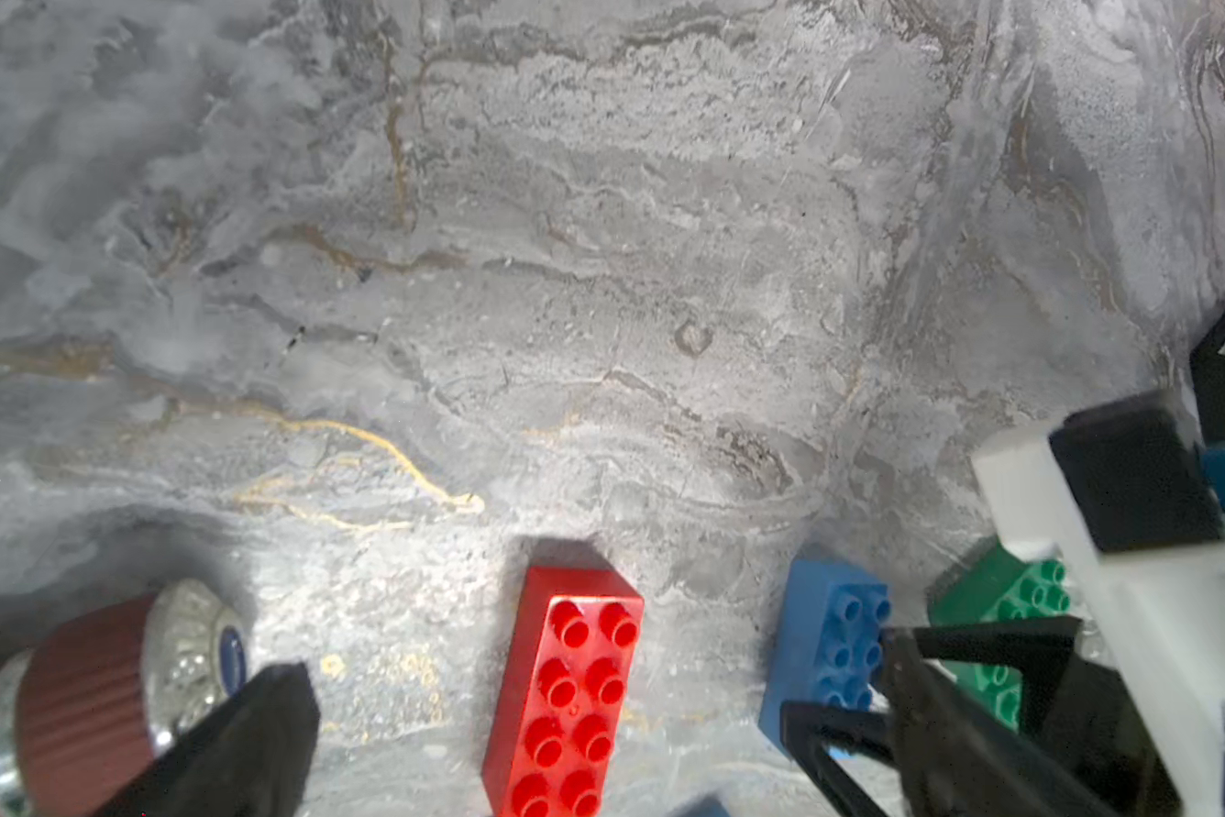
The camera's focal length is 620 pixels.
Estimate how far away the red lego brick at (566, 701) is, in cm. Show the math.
Actual size: about 3.5 cm
Opposite edges: (503, 687), (620, 713)
Size in pixels = sqrt((620 - 503)^2 + (713 - 687)^2) = 120 px
Distance = focal length * actual size / size in pixels = 620 * 3.5 / 120 = 18.1 cm
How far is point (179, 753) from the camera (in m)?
0.072
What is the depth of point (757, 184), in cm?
20.5
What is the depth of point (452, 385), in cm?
16.9
